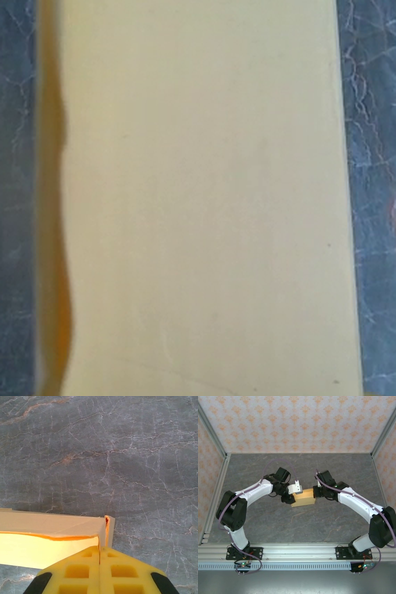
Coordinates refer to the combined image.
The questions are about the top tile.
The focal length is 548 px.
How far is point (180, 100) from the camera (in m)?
0.069
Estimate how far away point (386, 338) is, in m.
0.173
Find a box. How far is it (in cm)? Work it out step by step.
Location: (196, 188)
Opposite edges: (38, 214), (349, 214)
Size in pixels = 349 - 38 = 311 px
Real size ≈ 3.9 cm
Distance from the camera = focal length × real size / size in pixels = 548 × 3.9 / 311 = 6.9 cm
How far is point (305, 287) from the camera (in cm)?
6.7
